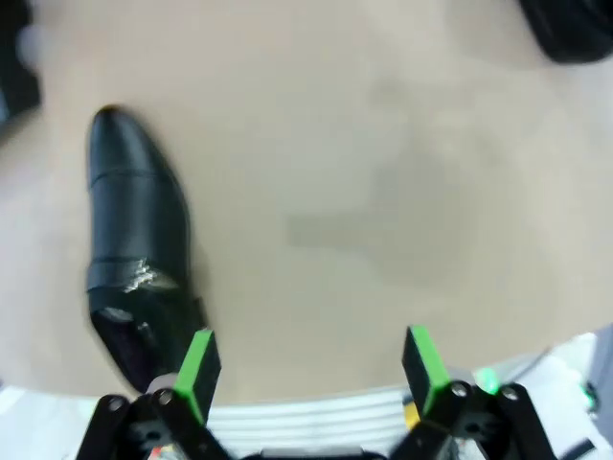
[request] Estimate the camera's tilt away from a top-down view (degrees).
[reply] about 17°
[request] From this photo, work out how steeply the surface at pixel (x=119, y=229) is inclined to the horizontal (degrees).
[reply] about 33°
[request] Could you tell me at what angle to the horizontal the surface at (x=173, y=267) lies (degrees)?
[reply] about 80°
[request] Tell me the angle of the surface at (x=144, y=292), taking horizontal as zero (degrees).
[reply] about 48°
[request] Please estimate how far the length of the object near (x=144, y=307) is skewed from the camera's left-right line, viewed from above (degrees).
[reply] about 78°
